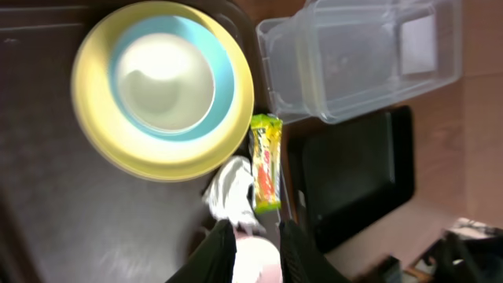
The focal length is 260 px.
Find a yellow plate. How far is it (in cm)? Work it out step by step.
Location: (158, 159)
Opposite edges: (71, 91), (252, 91)
Size in pixels = 252 − 71 = 181 px
True size ≈ 18.6 cm
Depth = focal length × true size ÷ size in pixels = 260 × 18.6 ÷ 181 = 26.7 cm
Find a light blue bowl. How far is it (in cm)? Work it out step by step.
Location: (177, 26)
Opposite edges: (108, 78), (233, 78)
Size in pixels = 233 − 108 = 125 px
True size ≈ 12.9 cm
Depth = focal length × true size ÷ size in pixels = 260 × 12.9 ÷ 125 = 26.8 cm
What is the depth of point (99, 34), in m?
0.233
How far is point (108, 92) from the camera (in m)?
0.251
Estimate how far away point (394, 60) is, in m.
0.472
